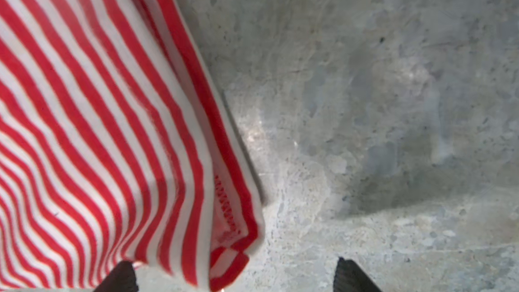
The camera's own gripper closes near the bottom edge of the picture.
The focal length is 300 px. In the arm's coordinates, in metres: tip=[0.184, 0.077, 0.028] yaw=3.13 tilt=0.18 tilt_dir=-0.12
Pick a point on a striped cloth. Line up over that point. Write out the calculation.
Striped cloth: pixel (12, 138)
Spot straight below the gripper: (237, 227)
Offset right in the picture ≈ -0.089 m
Offset up in the picture ≈ 0.024 m
Picture right, in the arm's axes = (cos(yaw), sin(yaw)) = (cos(3.13), sin(3.13)) = (-1.000, 0.012)
Picture up, in the arm's axes = (-sin(yaw), cos(yaw)) = (-0.012, -1.000)
Move = offset right × picture right + offset up × picture up = -0.089 × (-1.000, 0.012) + 0.024 × (-0.012, -1.000) = (0.089, -0.025) m
Goal = tip + move = (0.184, 0.077) + (0.089, -0.025) = (0.273, 0.052) m
Distance to move = √(0.089² + (-0.025)²) = 0.092 m
Lined up to begin with (within 0.02 m)? 0.092 ≥ 0.02, so no
